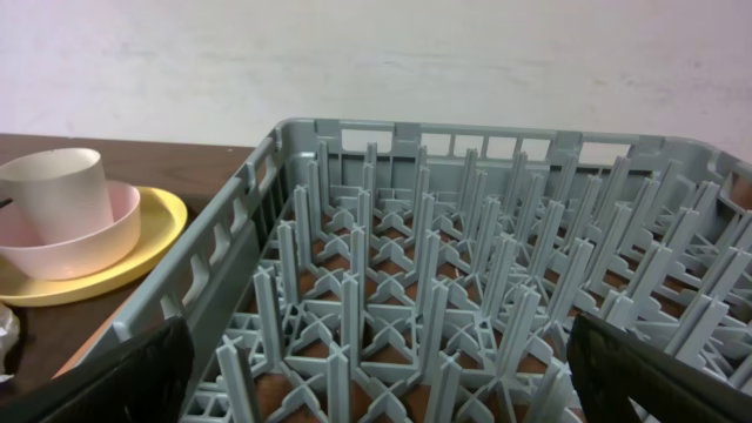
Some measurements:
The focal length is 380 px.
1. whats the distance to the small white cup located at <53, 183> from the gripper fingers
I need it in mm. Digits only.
352
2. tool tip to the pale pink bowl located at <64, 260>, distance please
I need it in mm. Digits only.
341
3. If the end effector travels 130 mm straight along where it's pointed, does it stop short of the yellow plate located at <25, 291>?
Yes.
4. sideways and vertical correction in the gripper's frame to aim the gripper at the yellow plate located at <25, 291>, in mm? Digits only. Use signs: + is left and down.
(289, 121)
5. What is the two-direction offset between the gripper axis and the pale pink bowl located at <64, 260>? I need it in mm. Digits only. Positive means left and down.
(260, 99)
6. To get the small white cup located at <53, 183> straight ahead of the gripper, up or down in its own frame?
down
